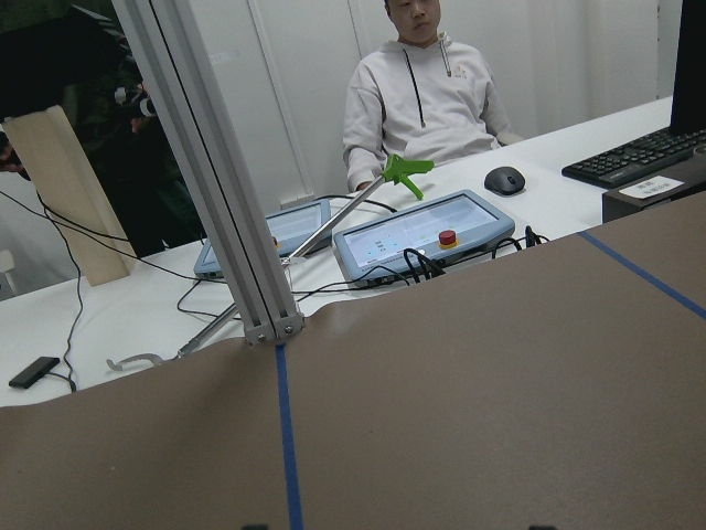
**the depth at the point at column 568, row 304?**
53.0 centimeters

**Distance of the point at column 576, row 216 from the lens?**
90.0 centimeters

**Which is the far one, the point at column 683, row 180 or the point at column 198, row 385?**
the point at column 683, row 180

